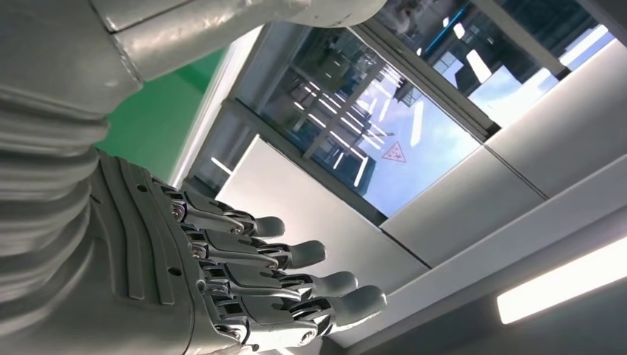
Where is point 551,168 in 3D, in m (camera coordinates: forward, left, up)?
(1.743, -1.324, 0.070)

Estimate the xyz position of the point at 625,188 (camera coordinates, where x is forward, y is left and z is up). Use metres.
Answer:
(1.616, -1.600, -0.037)

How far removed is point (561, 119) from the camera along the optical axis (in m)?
1.68

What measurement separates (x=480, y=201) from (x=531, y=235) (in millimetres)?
306

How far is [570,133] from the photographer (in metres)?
1.69

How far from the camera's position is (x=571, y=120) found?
1.67 metres

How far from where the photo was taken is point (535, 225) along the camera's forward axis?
67.72 inches

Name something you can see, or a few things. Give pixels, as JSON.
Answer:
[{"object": "bright ceiling strip light", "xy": [563, 284]}]

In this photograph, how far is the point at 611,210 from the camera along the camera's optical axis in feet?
5.40

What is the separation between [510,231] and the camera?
5.736 ft

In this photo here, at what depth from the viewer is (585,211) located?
1.67 metres

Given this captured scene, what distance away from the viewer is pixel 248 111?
215.9 cm

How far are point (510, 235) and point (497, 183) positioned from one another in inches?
11.82
